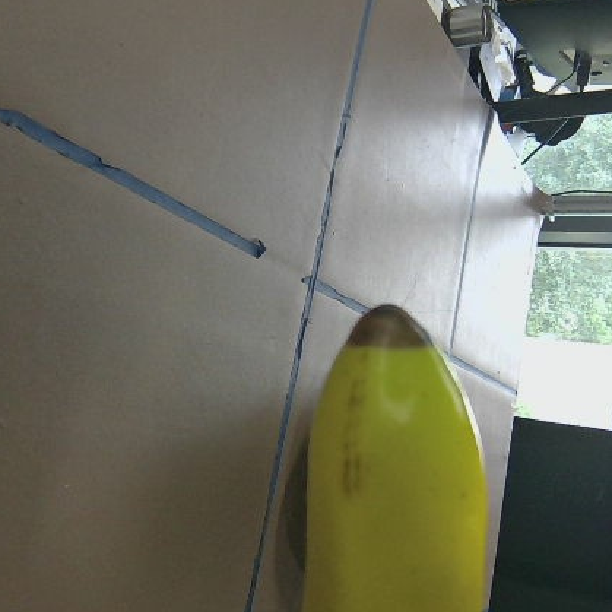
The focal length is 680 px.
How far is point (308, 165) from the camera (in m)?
0.63
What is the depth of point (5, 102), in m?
0.37
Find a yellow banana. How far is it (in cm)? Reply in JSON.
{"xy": [395, 491], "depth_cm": 12.7}
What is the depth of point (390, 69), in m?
0.77
